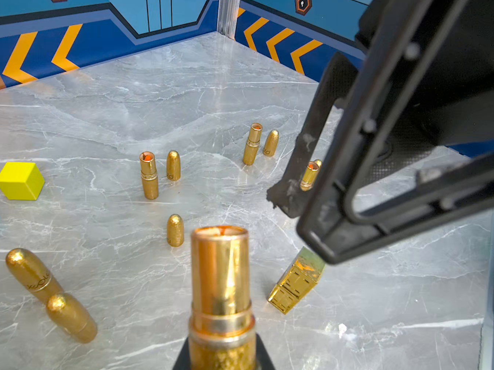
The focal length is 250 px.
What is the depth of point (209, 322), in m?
0.062
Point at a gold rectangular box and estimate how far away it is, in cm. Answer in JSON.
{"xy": [299, 280], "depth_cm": 20.8}
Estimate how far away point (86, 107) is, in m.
0.407
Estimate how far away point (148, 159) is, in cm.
27.6
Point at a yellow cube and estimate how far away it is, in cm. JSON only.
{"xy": [20, 180], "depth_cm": 26.6}
